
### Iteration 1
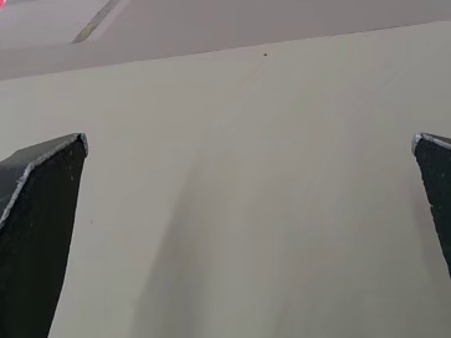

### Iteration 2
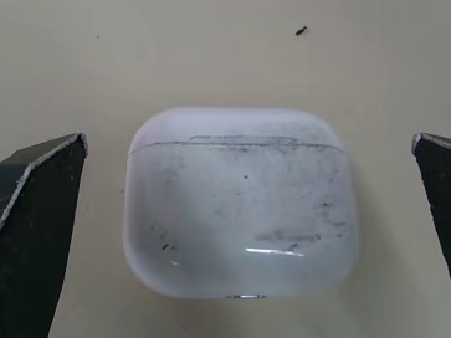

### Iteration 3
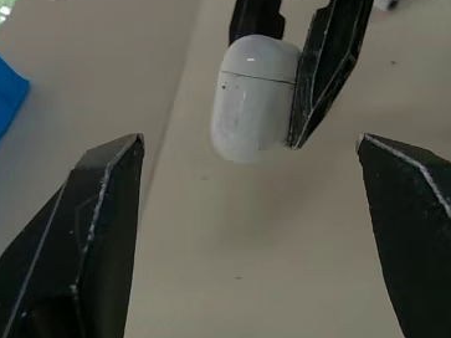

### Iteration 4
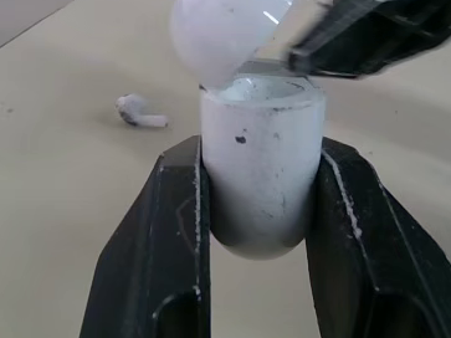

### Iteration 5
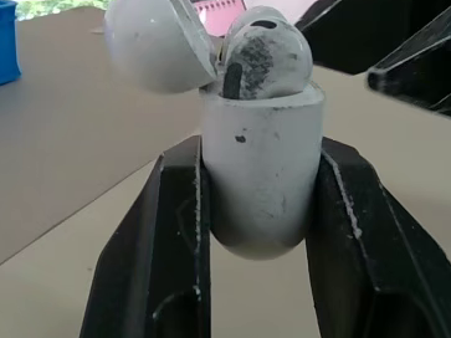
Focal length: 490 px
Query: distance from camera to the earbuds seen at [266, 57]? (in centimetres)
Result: 7.4 cm.
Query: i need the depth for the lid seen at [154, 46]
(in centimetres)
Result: 7.0 cm.
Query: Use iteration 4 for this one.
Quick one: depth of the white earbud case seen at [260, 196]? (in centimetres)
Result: 7.7 cm.
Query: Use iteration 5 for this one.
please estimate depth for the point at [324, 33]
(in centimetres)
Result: 13.6 cm.
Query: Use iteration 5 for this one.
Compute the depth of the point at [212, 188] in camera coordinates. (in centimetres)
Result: 8.1 cm.
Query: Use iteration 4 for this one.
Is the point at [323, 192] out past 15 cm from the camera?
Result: No.
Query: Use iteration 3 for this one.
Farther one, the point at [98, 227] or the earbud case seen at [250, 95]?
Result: The earbud case seen at [250, 95].
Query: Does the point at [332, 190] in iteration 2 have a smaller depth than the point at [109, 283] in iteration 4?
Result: No.
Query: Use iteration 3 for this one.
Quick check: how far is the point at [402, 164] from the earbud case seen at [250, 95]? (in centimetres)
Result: 10.8 cm.
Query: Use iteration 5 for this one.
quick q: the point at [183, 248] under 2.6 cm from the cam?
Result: No.
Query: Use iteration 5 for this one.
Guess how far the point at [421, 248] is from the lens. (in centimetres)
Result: 6.7 cm.
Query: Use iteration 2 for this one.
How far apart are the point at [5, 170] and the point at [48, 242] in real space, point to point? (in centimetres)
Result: 1.3 cm.
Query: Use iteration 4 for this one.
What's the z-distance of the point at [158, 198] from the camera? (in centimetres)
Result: 7.2 cm.
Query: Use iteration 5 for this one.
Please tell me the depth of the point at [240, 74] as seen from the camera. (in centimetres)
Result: 7.3 cm.
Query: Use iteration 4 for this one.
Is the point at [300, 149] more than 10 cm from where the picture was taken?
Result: No.
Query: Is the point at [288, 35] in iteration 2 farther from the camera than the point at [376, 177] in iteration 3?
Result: Yes.
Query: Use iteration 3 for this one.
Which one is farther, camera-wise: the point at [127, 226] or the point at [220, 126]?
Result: The point at [220, 126].
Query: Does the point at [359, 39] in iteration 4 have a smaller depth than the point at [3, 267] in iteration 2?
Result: No.
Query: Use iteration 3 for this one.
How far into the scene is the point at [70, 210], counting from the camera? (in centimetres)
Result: 7.1 cm.
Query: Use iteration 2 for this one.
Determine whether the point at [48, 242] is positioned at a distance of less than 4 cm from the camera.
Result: No.
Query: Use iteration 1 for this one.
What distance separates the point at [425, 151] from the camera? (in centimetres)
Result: 9.7 cm.
